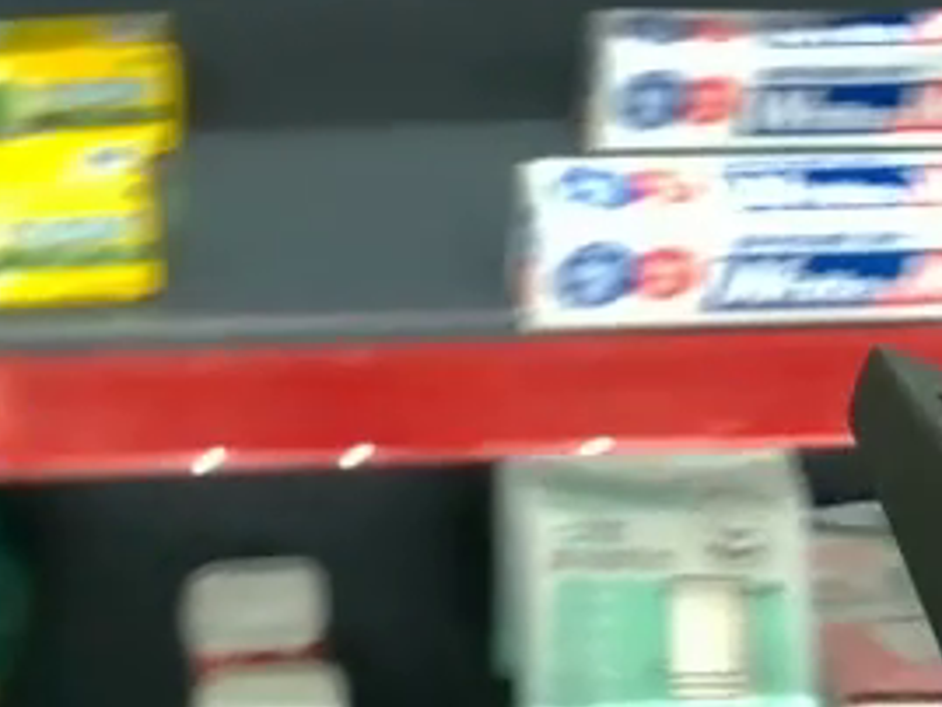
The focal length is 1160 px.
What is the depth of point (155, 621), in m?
0.763
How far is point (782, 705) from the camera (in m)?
0.656
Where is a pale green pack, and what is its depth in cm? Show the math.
Pixel: (660, 638)
Edge pixels: (498, 644), (813, 634)
Apparent size = √((813 − 498)² + (644 − 634)²) = 315 px
Physical size ≈ 18.2 cm
Depth = focal length × physical size ÷ apparent size = 1160 × 18.2 ÷ 315 = 67.0 cm
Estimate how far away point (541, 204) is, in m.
0.357
